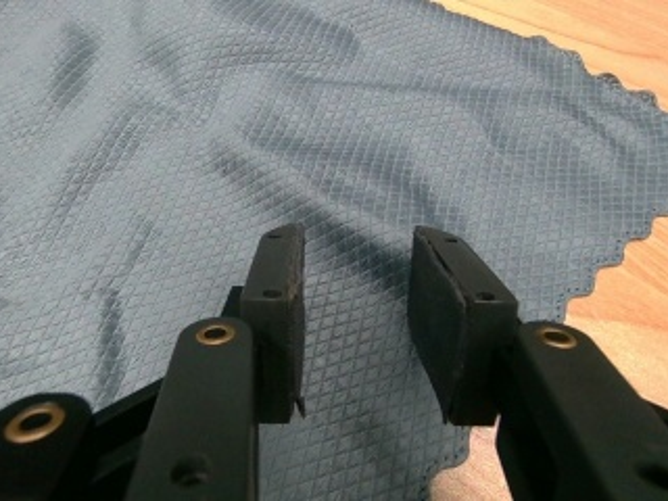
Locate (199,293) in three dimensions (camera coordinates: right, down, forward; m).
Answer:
(-0.030, 0.009, 0.099)

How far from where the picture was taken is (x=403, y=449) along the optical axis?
0.10 metres

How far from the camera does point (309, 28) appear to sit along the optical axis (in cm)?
16.8

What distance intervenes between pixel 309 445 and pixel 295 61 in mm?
125

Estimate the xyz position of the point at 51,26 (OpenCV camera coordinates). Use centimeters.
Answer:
(-10.4, -8.3, 16.3)

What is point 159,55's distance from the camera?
0.516 ft

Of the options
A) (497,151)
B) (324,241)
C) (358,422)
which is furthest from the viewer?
(497,151)

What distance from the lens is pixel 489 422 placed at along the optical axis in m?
0.08

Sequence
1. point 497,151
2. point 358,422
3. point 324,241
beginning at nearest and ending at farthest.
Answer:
1. point 358,422
2. point 324,241
3. point 497,151

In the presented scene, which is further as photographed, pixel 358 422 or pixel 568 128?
pixel 568 128

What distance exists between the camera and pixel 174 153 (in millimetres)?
134

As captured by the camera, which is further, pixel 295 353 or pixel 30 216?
pixel 30 216

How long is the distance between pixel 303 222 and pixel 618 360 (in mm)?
84

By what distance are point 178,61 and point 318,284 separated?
99 millimetres

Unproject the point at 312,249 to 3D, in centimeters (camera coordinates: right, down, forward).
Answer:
(-0.6, 0.0, 11.9)

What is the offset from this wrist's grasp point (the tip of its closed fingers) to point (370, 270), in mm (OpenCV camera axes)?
(4, -1, 4)

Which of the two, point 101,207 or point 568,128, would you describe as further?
point 568,128

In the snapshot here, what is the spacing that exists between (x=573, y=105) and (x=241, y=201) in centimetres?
11.4

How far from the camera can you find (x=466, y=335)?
72 millimetres

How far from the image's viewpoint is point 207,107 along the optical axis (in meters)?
0.14

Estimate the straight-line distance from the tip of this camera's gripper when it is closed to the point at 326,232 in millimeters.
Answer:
16

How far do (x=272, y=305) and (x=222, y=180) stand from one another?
0.228 ft

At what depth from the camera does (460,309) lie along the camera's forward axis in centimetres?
7.3

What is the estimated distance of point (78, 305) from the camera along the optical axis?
0.355 feet

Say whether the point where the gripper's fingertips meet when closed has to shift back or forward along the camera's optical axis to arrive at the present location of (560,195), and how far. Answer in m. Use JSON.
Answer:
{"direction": "forward", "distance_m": 0.020}

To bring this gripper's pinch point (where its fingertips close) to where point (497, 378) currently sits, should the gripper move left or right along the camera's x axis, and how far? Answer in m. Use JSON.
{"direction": "right", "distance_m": 0.020}
